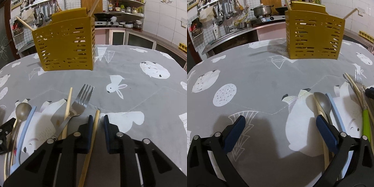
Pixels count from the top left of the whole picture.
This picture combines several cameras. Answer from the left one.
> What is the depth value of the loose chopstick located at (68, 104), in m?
0.142 meters
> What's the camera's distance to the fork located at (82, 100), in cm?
14.8 centimeters
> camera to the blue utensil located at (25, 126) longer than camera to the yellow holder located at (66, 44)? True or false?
false
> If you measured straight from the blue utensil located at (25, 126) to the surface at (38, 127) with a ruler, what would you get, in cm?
3.0 centimeters
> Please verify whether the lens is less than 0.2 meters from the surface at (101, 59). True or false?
false
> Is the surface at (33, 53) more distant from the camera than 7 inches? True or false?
true
